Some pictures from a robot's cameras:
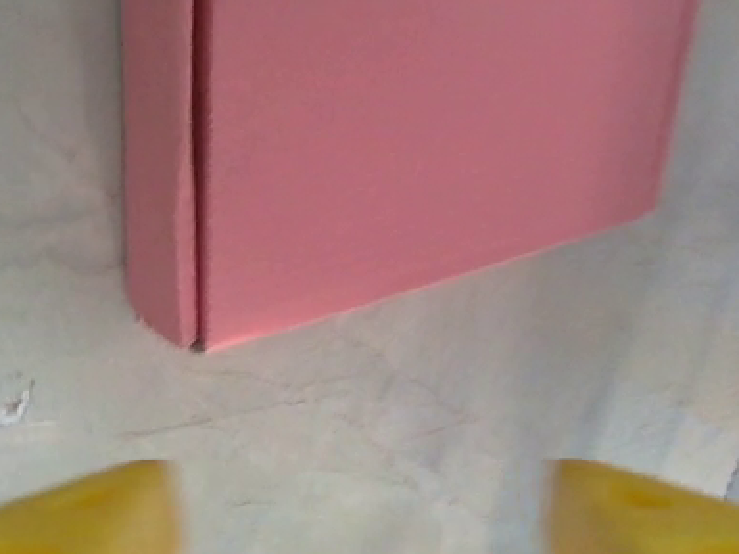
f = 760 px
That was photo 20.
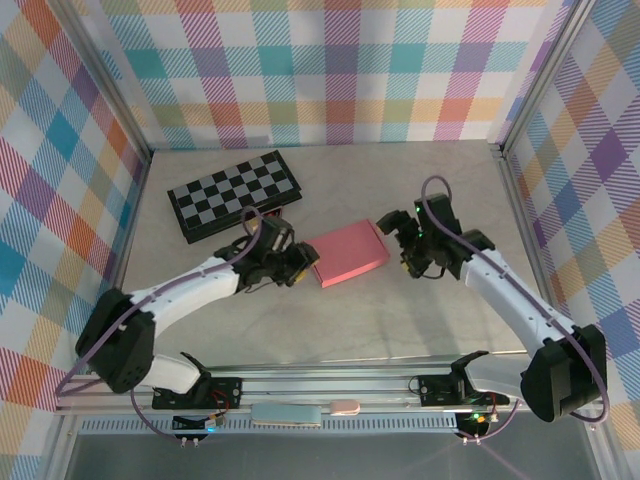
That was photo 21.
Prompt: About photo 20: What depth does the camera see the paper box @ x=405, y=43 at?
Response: 0.172 m

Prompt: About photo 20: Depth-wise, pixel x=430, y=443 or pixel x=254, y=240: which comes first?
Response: Pixel x=254, y=240

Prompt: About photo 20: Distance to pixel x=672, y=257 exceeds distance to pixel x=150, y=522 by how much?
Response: 0.311 m

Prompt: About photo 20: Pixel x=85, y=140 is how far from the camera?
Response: 0.162 m

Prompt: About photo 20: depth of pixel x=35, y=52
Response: 0.148 m

